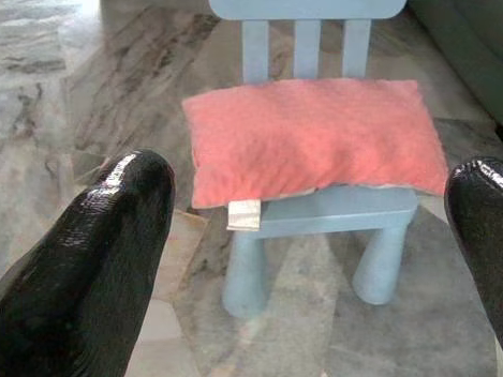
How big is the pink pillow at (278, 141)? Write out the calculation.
True size: about 39.3 cm
Edge pixels: (192, 146), (435, 132)
Apparent size = sqrt((435 - 192)^2 + (146 - 132)^2) = 243 px
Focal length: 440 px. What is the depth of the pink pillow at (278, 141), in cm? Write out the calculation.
Depth = focal length * true size / apparent size = 440 * 39.3 / 243 = 71.2 cm
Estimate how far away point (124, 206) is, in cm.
7.7
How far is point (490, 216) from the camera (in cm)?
8.5
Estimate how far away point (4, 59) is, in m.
1.371
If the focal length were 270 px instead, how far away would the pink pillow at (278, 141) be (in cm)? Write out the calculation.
Depth = focal length * true size / apparent size = 270 * 39.3 / 243 = 43.7 cm
